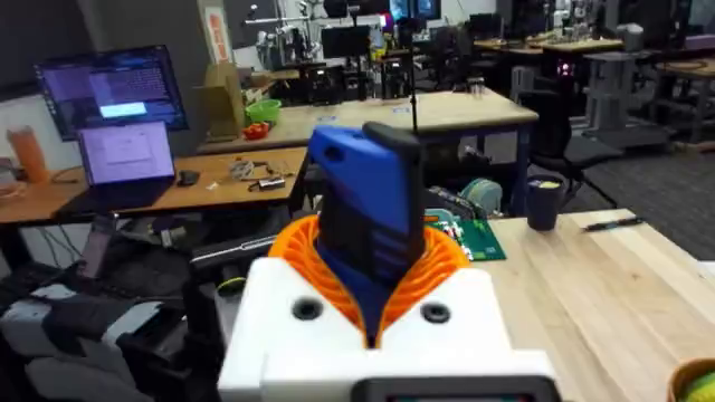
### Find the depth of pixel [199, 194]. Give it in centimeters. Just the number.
146

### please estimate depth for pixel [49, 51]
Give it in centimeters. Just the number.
231

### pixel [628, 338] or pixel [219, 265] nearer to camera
pixel [219, 265]

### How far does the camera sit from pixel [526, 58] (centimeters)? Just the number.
468

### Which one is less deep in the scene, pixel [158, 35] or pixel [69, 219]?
pixel [69, 219]

